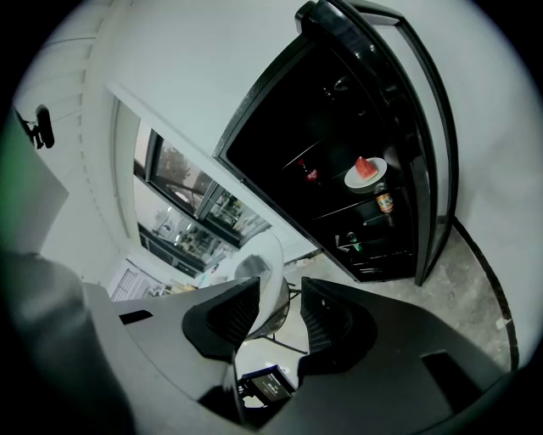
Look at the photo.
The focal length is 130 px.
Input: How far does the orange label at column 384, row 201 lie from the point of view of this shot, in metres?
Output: About 0.401 m.
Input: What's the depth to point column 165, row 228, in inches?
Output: About 68.9 in.
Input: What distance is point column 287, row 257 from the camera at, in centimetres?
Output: About 123.1 cm.
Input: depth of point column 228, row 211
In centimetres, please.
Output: About 141.8 cm.
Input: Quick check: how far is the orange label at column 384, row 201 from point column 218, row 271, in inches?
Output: About 87.3 in.
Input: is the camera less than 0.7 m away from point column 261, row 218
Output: No.
